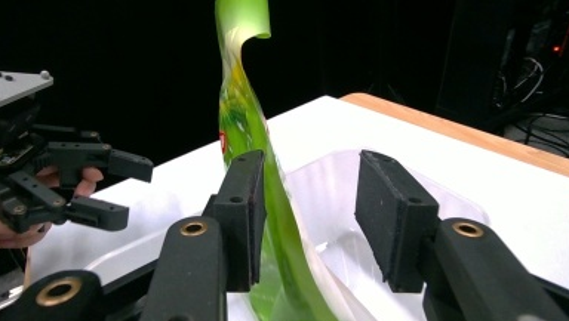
From the lens, the surface at [386, 74] is about 58.9 in away.
From the lens, the surface at [215, 154] is about 19.1 in away.
From the lens, the surface at [117, 258] is about 8.3 in away.
From the lens, the surface at [94, 244] is about 13.9 in away.
